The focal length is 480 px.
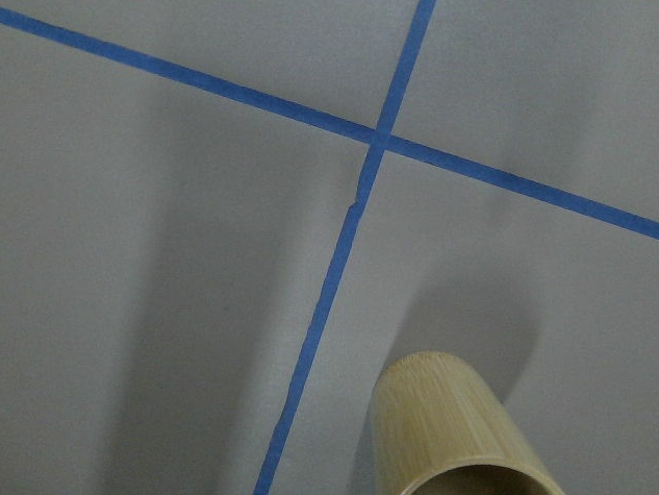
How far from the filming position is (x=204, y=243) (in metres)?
0.312

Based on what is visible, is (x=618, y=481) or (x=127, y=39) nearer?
(x=127, y=39)

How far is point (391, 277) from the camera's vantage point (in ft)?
1.019

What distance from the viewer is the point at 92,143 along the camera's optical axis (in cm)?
30.5

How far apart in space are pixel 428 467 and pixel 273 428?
14.9 centimetres

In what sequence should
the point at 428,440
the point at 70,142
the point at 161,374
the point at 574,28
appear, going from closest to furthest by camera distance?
1. the point at 428,440
2. the point at 574,28
3. the point at 70,142
4. the point at 161,374

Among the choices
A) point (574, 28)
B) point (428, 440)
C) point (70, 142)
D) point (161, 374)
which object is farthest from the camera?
point (161, 374)

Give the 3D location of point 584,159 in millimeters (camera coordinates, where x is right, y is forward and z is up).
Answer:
(156, 294, 54)

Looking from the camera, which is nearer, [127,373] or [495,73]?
[495,73]

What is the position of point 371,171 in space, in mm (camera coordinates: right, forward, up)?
(26, 300, 48)

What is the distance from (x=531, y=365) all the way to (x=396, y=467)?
139mm

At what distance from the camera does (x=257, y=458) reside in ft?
1.095

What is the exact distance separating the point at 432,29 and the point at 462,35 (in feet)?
0.060

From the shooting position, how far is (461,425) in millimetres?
231

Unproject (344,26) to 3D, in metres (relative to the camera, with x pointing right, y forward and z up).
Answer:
(0.009, 0.287, 0.132)

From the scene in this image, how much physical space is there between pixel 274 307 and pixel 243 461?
0.112 meters

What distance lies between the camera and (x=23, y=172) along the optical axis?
0.309 metres

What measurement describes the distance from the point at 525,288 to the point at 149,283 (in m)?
0.245

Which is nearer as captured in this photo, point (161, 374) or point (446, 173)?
point (446, 173)

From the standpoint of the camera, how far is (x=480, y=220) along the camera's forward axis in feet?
0.992

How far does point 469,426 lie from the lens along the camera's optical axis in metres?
0.230

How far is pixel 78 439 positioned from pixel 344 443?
0.611 ft

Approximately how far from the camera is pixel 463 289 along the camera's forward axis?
0.310 metres
